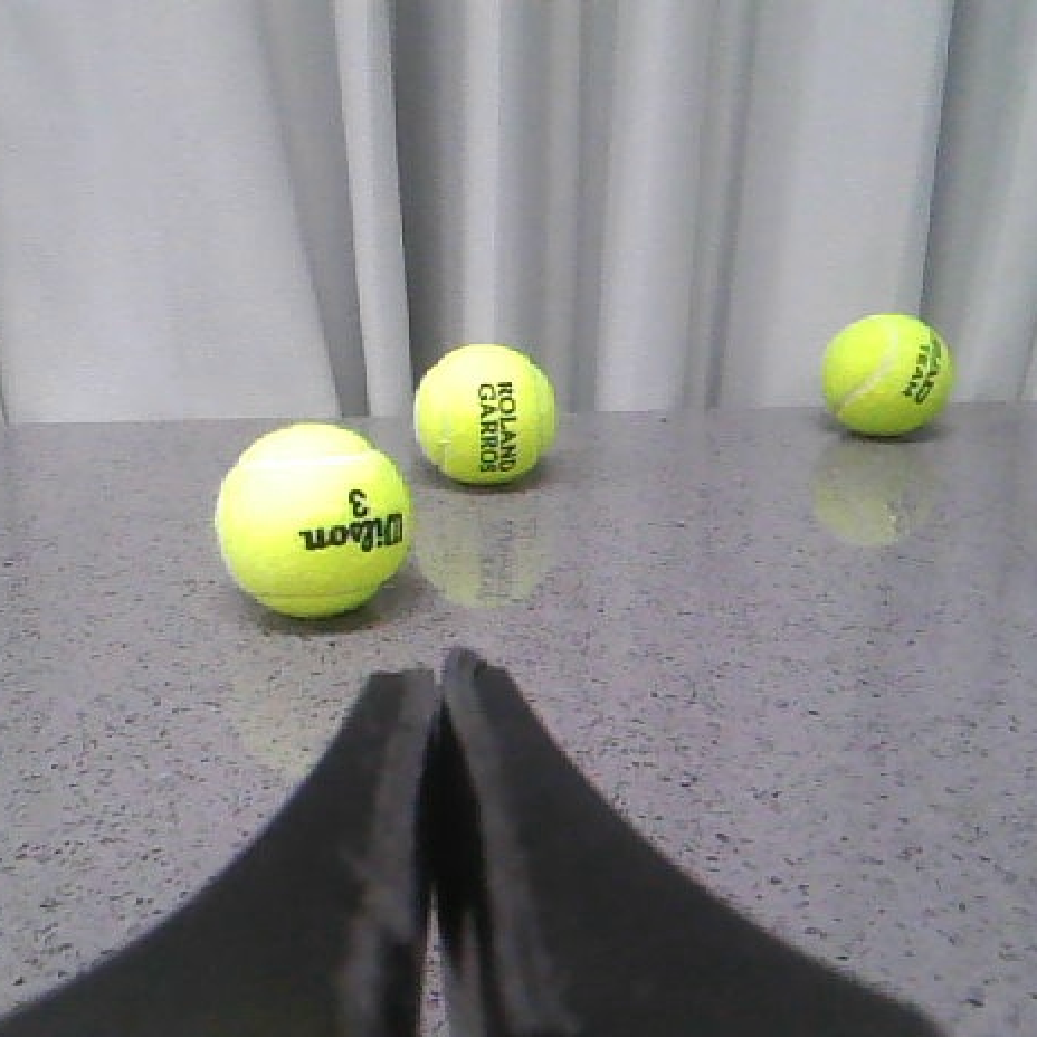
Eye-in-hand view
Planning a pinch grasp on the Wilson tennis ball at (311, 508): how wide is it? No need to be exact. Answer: 3 in
